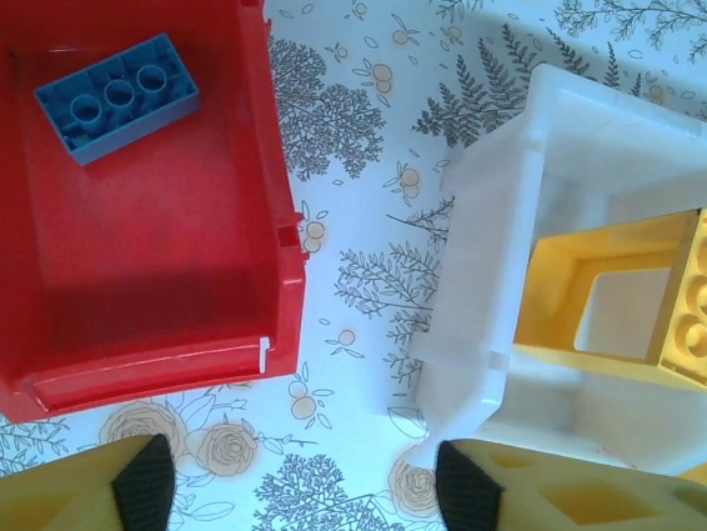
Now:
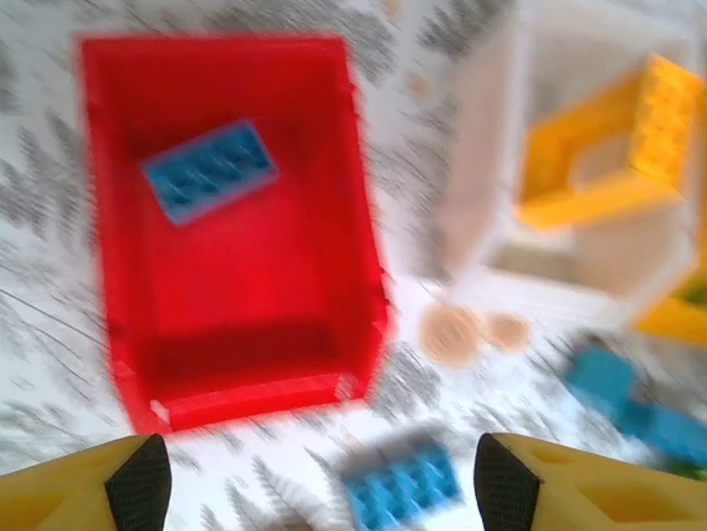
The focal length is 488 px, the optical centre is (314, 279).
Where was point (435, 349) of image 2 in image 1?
[403, 502]
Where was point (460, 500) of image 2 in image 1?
out of view
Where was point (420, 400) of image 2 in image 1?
out of view
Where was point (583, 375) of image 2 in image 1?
out of view
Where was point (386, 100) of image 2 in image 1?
[368, 198]
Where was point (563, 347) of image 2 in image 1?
hidden
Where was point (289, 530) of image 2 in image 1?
out of view
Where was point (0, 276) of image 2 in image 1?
out of view
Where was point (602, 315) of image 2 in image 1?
hidden
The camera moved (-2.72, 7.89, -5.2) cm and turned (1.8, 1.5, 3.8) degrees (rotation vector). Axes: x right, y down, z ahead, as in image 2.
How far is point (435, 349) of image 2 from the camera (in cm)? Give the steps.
Match in image 1: (403, 502)
Lens distortion: small
Corrected for the turn = (403, 502) rotated by (-1.8, -1.5, -3.8) degrees = (406, 514)
Disparity in y = 514 - 349 = 165 px
Pixels from centre = 514 - 279 = 235 px
Depth = (focal length * move down - pixels from centre * move ahead) / disparity = (488 * 7.89 - 235 * (-5.2)) / 165 = (3850.32 - (-1222)) / 165 = 5072.32 / 165 = 30.7 cm
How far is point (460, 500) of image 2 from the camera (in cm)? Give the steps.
Match in image 1: out of view, so can't triangulate
Depth by eye ≈ 30.0 cm
